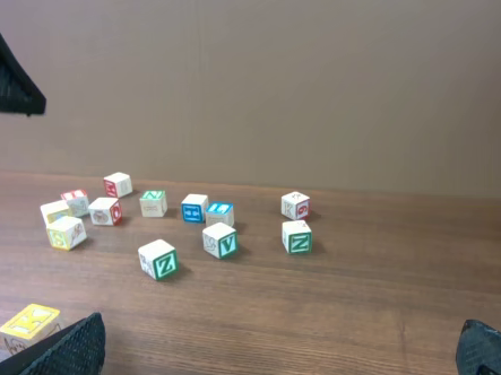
How far off are the gripper fingertips from the yellow cube located at (29, 322)?
about 27 centimeters
